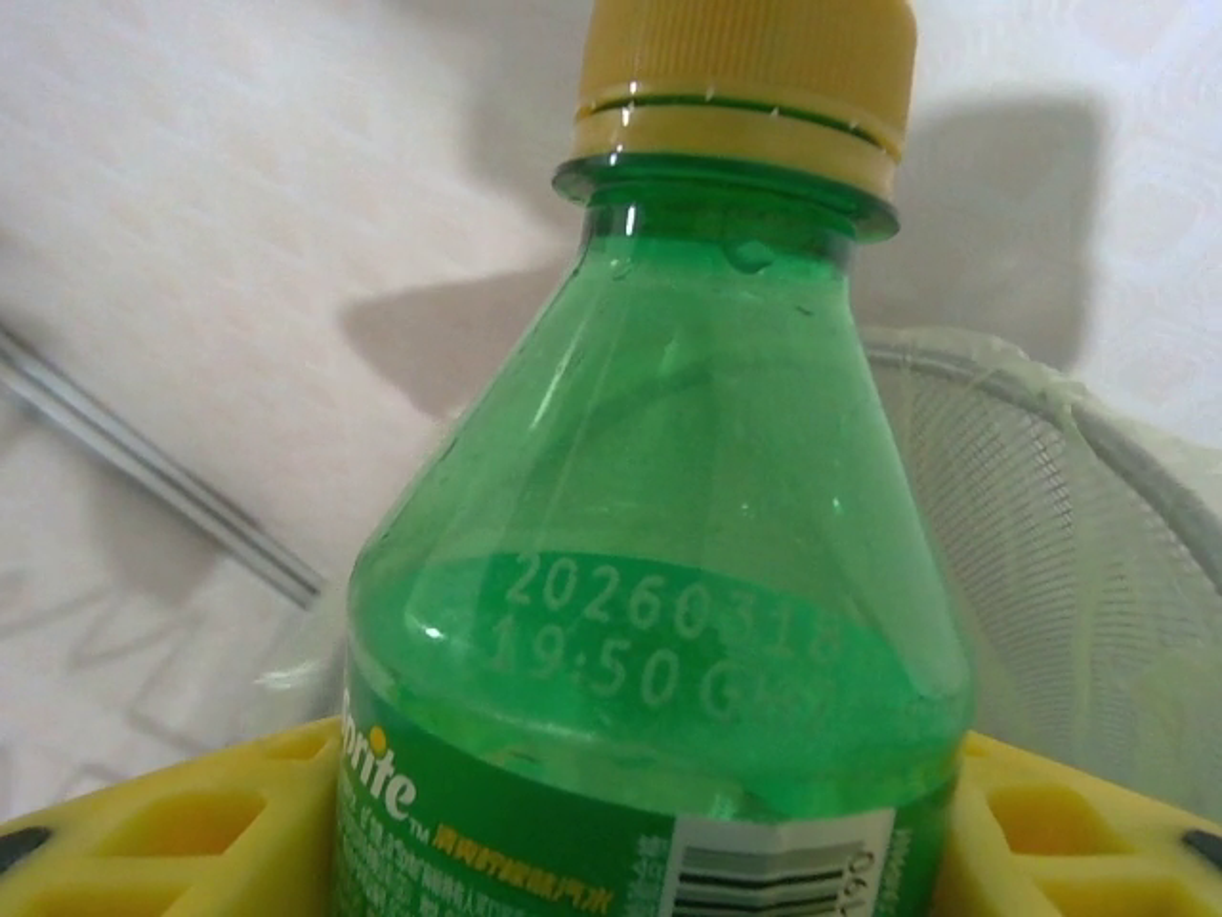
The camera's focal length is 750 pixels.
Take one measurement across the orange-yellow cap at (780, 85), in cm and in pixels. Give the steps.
True size ≈ 3.4 cm
Edge pixels: (585, 61), (907, 101)
Size in pixels = sqrt((907 - 585)^2 + (101 - 61)^2) = 324 px
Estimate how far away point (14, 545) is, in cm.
61.6
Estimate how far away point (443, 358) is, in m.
0.411
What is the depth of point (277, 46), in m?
0.285
